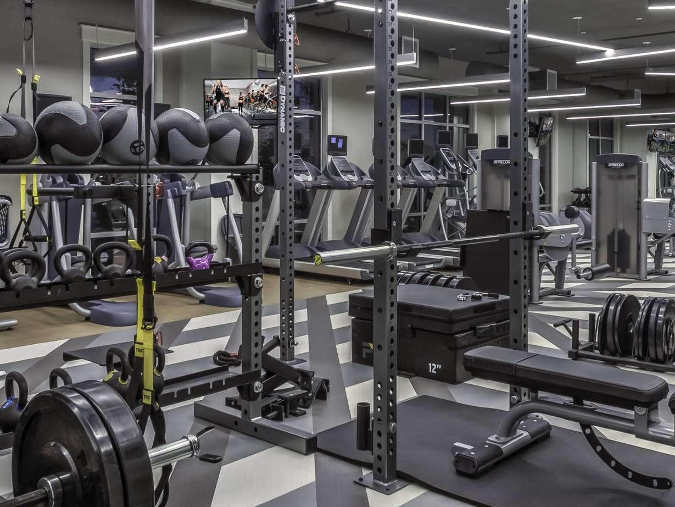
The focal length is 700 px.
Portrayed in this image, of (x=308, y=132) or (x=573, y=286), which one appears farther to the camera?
(x=308, y=132)

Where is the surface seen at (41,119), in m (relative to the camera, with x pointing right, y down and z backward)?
(-1.00, -0.46, -2.36)

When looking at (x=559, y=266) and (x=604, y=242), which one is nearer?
(x=559, y=266)

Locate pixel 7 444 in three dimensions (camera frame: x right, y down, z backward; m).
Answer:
(-1.10, 0.62, -2.43)

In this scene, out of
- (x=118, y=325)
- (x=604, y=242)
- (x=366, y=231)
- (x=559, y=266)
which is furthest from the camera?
(x=366, y=231)

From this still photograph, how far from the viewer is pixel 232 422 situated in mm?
3454

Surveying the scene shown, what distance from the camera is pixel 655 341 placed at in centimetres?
415

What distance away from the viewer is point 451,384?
418 cm

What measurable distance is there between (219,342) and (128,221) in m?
2.20

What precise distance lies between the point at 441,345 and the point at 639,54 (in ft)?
23.8

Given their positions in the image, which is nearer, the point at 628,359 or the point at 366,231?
the point at 628,359

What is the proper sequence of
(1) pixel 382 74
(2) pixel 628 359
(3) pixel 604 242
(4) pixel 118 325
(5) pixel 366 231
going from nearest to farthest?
(1) pixel 382 74
(2) pixel 628 359
(4) pixel 118 325
(3) pixel 604 242
(5) pixel 366 231

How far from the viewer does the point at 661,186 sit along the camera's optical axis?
2055cm

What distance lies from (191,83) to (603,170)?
18.2ft

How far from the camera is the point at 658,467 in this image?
299 centimetres

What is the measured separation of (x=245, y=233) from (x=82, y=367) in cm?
170

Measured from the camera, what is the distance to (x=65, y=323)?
6.00m

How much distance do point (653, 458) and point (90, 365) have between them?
125 inches

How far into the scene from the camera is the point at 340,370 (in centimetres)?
447

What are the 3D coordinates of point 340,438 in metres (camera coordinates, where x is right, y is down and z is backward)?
(0.02, 0.83, -3.28)

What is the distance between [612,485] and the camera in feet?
9.23

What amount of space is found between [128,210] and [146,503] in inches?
225

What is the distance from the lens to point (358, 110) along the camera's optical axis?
39.6 ft
